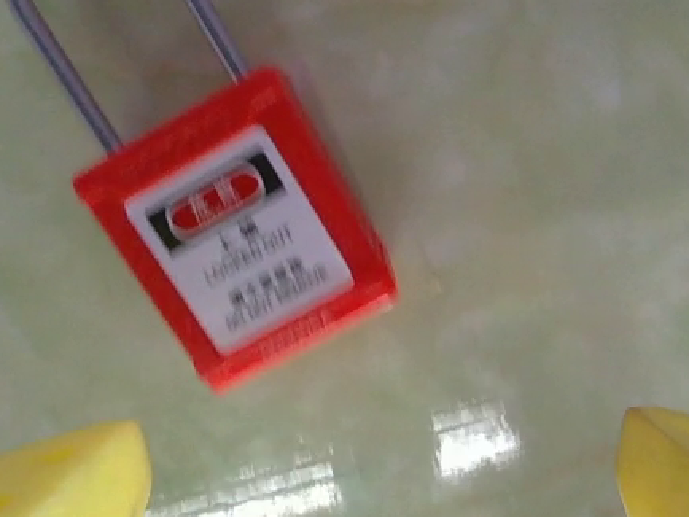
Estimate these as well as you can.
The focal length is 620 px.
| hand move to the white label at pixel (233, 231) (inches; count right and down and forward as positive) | [-1.0, -0.9, 0.9] |
